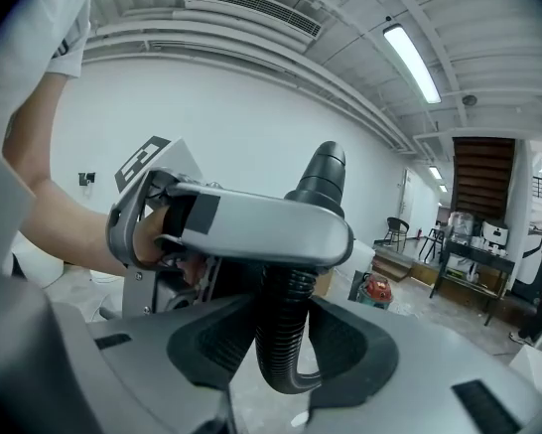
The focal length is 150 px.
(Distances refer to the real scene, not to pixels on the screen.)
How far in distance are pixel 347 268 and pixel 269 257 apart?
242.4 cm

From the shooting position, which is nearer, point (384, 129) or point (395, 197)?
point (384, 129)

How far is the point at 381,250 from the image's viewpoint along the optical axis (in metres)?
2.64

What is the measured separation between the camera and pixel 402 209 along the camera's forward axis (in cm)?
320.9

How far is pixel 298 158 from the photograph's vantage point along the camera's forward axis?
189.4cm

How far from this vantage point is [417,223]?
3.99m

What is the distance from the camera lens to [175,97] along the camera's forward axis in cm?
123.4

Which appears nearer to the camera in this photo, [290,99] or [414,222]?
[290,99]

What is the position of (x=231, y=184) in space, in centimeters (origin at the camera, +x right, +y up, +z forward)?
(-44.5, 37.0, 166.3)

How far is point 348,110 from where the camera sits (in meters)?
1.91

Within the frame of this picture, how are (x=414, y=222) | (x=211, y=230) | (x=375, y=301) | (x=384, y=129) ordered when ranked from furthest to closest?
1. (x=414, y=222)
2. (x=384, y=129)
3. (x=375, y=301)
4. (x=211, y=230)

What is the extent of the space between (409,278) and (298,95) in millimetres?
3464

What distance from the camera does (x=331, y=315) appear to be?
6.8 centimetres

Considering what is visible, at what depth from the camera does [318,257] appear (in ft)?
0.22

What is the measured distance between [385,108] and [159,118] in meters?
3.06

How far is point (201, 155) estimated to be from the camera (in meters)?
1.48

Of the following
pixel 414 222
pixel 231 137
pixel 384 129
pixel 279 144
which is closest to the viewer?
pixel 231 137

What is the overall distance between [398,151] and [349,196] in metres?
1.98

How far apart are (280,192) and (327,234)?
1.85 m

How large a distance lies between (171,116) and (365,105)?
2.46m

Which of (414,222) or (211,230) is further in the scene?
(414,222)

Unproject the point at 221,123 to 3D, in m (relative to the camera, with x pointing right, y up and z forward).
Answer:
(-0.554, 1.030, 1.486)

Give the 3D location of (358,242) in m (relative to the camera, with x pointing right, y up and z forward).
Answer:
(1.440, -0.424, 2.211)
